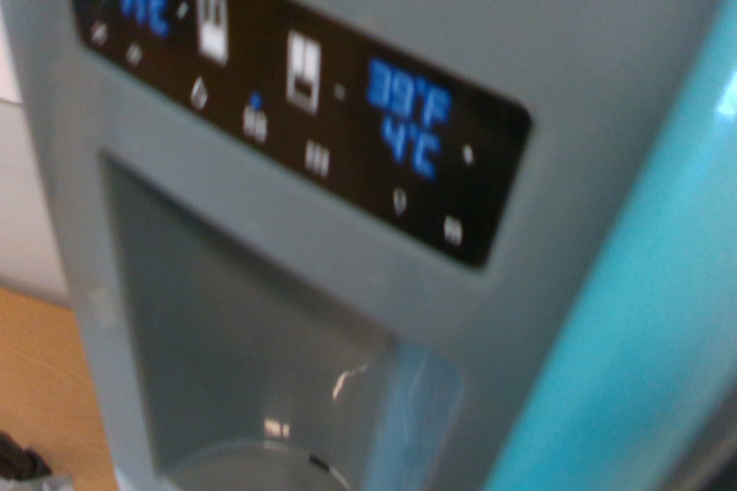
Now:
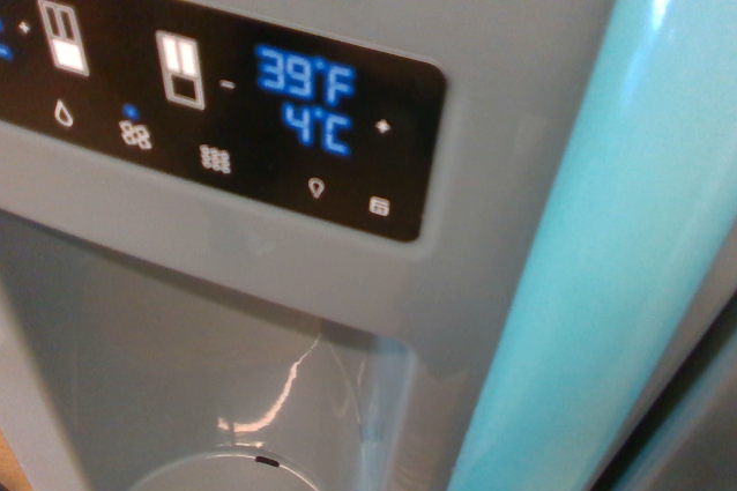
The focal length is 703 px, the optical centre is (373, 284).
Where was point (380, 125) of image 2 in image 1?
moved
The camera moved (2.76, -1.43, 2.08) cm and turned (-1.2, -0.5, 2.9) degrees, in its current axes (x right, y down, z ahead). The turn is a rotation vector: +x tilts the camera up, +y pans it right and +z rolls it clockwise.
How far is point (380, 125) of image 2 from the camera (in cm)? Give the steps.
In image 1: it moved, so can't triangulate
Depth by eye ≈ 11.2 cm
